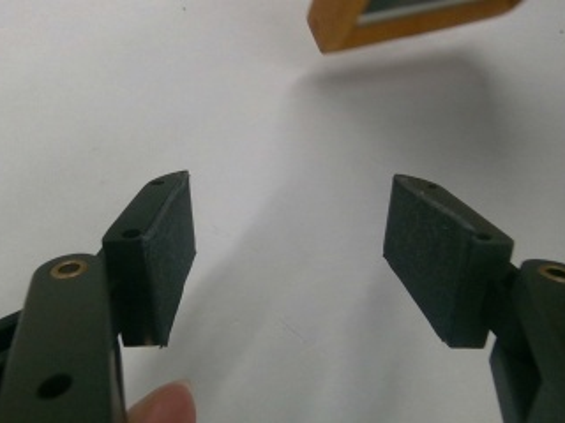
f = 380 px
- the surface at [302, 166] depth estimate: 171 mm
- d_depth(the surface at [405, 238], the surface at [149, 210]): 23 mm
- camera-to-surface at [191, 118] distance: 176 mm
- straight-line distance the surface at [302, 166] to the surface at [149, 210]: 98 mm
